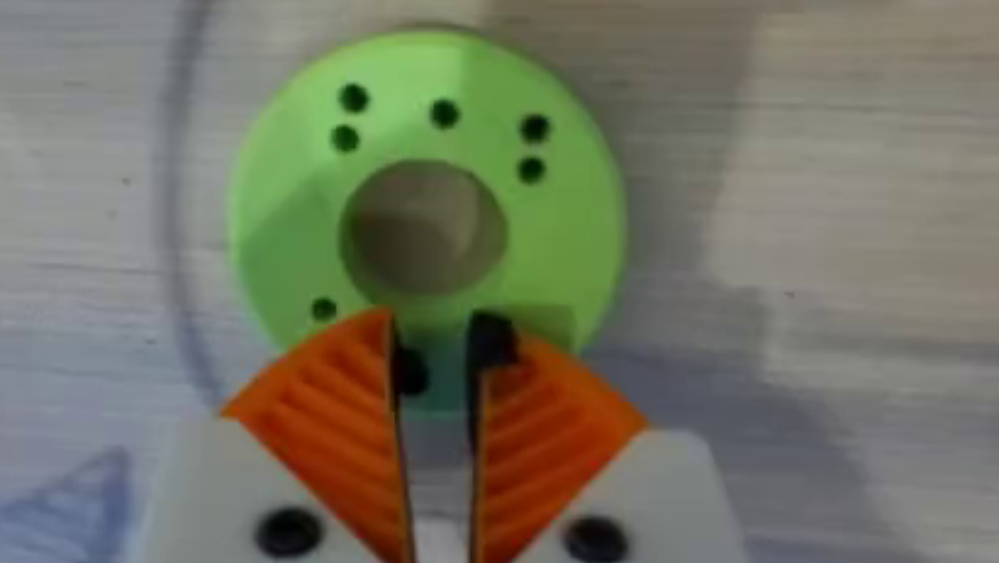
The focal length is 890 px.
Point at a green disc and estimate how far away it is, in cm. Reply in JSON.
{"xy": [422, 96], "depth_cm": 18.4}
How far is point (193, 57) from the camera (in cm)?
20.3
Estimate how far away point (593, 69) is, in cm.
19.9
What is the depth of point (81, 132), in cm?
21.1
